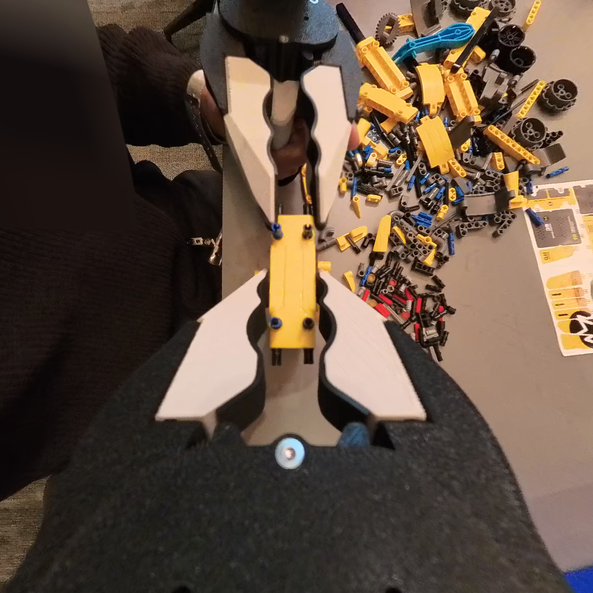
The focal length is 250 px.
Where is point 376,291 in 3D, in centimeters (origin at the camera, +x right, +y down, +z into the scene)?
(8.5, -0.6, 26.5)

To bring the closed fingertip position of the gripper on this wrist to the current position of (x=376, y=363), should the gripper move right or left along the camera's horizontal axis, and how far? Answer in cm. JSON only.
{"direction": "right", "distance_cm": 2.5}

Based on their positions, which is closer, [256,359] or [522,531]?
[522,531]

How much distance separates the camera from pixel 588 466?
243 millimetres

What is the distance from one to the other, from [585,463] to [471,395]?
0.400 ft

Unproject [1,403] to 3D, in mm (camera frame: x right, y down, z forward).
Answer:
(-222, 80, 187)

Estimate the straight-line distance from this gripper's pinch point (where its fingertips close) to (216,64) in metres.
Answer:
0.125

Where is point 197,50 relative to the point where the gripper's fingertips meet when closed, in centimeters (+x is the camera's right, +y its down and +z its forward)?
(-46.1, -113.6, 100.9)

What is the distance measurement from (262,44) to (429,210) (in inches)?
8.88

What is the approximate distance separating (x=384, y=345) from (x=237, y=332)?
51 millimetres

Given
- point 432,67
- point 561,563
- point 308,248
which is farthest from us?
point 432,67

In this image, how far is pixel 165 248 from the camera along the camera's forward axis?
30.9 cm

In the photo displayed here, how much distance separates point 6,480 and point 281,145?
0.372m

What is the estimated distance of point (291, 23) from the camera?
150mm

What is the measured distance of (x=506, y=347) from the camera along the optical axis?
26.1 centimetres

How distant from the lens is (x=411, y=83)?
0.978ft

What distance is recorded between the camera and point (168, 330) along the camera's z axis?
31.0 centimetres

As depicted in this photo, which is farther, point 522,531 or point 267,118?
point 267,118

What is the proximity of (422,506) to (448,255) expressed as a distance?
0.934ft

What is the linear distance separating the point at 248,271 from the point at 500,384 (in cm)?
28.7

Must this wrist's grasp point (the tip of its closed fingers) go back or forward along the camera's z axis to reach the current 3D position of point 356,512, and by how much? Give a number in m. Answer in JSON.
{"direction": "back", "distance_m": 0.109}

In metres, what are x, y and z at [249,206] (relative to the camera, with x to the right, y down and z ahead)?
(-0.054, -0.102, 0.284)

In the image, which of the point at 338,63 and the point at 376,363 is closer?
the point at 376,363

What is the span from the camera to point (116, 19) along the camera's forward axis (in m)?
1.198

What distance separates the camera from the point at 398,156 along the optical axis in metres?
0.288

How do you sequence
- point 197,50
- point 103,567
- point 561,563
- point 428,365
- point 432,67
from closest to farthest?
point 103,567, point 428,365, point 561,563, point 432,67, point 197,50

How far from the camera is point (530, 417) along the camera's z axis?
0.820 feet
